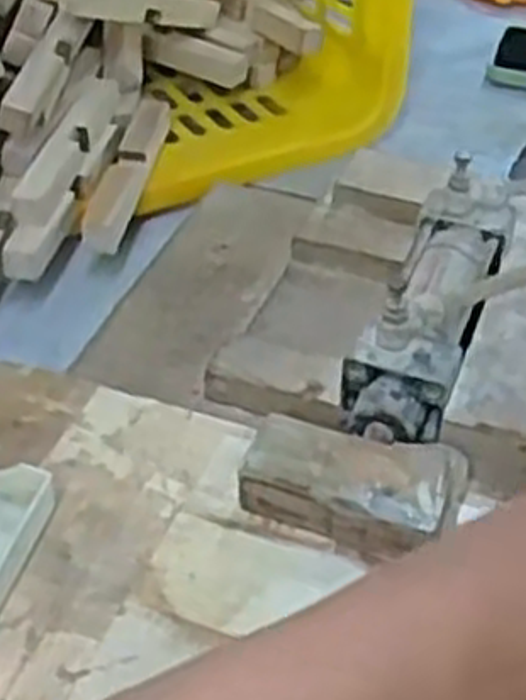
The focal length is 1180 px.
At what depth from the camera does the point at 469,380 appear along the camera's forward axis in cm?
51.0

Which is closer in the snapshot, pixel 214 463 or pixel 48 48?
pixel 214 463

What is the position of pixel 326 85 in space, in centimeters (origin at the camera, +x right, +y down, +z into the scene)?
(4.3, -17.7, 77.2)

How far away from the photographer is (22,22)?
0.68 metres

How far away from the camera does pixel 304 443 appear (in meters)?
0.47

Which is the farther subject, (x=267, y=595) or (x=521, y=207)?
(x=521, y=207)

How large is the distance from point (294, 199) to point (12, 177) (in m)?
0.17

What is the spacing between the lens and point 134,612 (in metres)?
0.44

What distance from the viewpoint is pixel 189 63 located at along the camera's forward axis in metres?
0.78

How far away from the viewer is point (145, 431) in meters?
0.51

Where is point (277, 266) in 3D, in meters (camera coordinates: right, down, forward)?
(0.008, -0.046, 0.643)

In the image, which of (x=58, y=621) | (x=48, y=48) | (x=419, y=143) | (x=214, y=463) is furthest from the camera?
(x=419, y=143)

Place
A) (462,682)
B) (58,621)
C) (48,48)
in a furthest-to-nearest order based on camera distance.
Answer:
(48,48), (58,621), (462,682)

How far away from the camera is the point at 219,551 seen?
0.46m

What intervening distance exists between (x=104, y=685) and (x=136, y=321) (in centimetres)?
22.8

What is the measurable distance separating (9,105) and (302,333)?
0.21 meters

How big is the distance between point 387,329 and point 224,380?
0.266 feet

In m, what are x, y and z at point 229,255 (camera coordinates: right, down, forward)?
(-0.018, -0.053, 0.654)

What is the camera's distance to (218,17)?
791 mm

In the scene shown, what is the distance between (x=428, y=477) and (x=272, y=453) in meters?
0.06

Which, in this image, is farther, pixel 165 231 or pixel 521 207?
pixel 165 231

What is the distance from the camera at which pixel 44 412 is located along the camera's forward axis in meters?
0.52

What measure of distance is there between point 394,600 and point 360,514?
169 mm
